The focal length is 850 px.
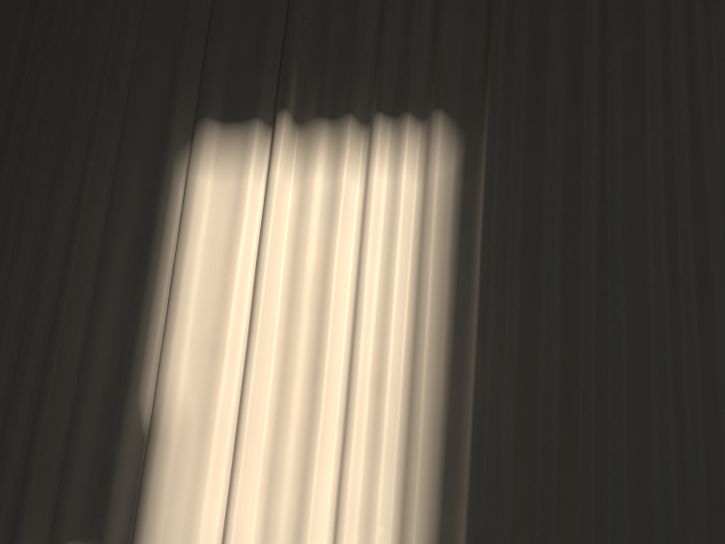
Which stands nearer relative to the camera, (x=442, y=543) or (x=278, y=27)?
(x=442, y=543)

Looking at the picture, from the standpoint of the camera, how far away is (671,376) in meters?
4.68

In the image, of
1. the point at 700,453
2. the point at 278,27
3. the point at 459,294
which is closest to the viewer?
the point at 700,453

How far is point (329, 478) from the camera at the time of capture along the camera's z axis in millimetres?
4883

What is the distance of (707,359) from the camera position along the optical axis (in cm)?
467

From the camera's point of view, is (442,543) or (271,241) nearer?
(442,543)

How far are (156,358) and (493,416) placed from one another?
2183 mm

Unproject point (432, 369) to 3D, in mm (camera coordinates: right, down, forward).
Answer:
(410, 571, 4946)

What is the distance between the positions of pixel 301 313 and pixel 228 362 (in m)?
0.55

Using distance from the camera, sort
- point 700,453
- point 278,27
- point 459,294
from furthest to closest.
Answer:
point 278,27, point 459,294, point 700,453

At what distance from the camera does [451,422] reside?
15.9 ft

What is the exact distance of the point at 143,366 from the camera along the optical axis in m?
5.36

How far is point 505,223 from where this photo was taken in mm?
5223

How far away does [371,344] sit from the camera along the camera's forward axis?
16.7 ft

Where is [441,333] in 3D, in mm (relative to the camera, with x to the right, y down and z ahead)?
(467, 369, 5047)

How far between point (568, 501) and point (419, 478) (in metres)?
0.82

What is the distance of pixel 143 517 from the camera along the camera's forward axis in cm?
490

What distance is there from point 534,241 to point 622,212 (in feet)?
1.78

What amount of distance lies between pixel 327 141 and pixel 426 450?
7.12 ft

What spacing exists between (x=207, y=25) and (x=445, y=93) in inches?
73.9

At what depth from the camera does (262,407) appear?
5.11 m

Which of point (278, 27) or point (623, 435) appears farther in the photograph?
point (278, 27)

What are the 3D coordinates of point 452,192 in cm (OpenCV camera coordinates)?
(56, -48, 541)
